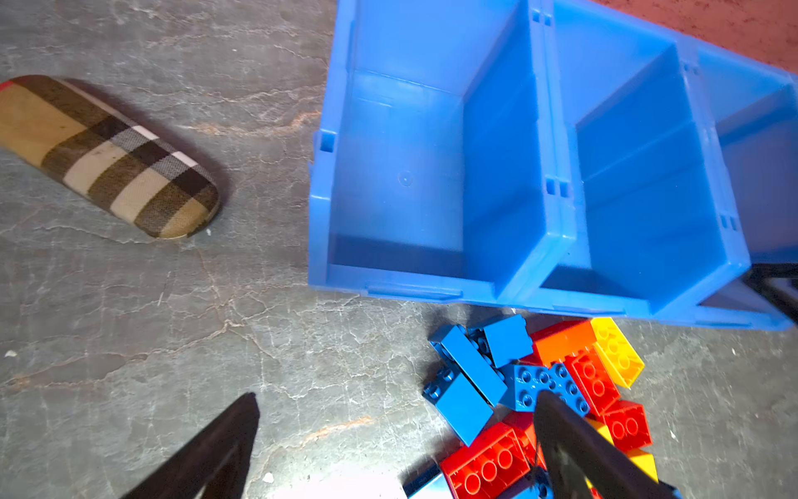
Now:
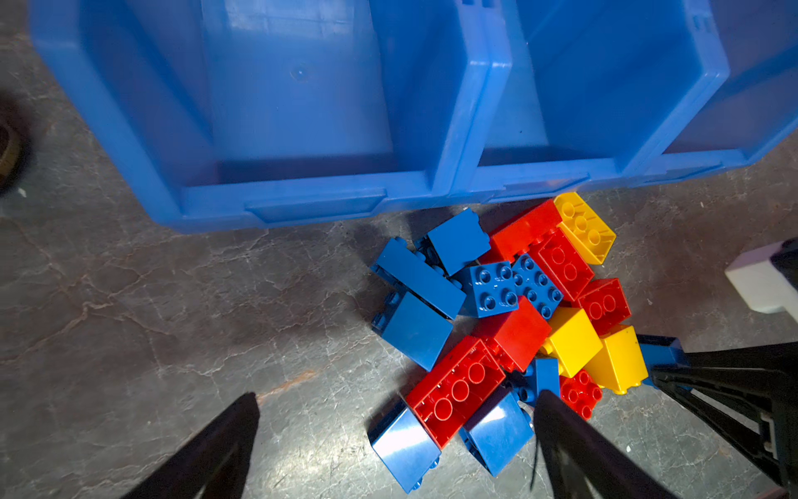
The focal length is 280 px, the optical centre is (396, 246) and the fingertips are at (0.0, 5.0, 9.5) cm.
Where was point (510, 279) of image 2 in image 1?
[546, 383]
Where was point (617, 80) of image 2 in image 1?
[656, 240]
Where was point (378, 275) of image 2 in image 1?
[435, 350]
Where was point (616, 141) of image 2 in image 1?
[651, 288]
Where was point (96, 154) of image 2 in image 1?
[258, 214]
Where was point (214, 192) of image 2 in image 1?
[348, 271]
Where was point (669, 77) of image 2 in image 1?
[699, 254]
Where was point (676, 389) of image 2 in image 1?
out of view
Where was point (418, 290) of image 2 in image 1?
[469, 374]
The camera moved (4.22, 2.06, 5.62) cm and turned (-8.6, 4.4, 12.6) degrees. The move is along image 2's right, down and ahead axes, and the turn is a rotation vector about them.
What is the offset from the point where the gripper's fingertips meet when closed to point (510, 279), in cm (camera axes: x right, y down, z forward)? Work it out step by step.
Match in image 1: (546, 383)
Lens distortion: small
Corrected for the turn = (546, 383) rotated by (8.6, -4.4, -12.6) degrees = (532, 300)
Shift in x = 532 - 510 = 22 px
Pixels from centre = 532 - 396 = 136 px
Depth = (focal length · move right - pixels from centre · move ahead) / shift = (280 · 4.22 - 136 · 5.62) / 22 = (1181.6 - 764.32) / 22 = 417.28 / 22 = 19.0 cm
Right of the camera = (x - centre x) · depth / focal length = (510 - 396) · 19.0 / 280 = 7.7 cm
Down from the camera = (y - centre y) · depth / focal length = (279 - 246) · 19.0 / 280 = 2.2 cm
Offset = (right, down, depth) - fingertips = (7.7, 2.2, 19.0) - (0.0, 5.0, 9.5) = (7.7, -2.8, 9.5) cm
Between the fingers? no
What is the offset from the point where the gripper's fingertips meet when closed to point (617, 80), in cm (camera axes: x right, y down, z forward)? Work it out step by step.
Match in image 1: (656, 240)
Lens distortion: small, but non-square pixels can throw off triangulation
Depth by eye ≈ 20.1 cm
Right of the camera ≈ 16.0 cm
Down from the camera ≈ -11.2 cm
Offset = (right, down, depth) - fingertips = (16.0, -11.2, 20.1) - (0.0, 5.0, 9.5) = (16.0, -16.2, 10.6) cm
Between the fingers? no
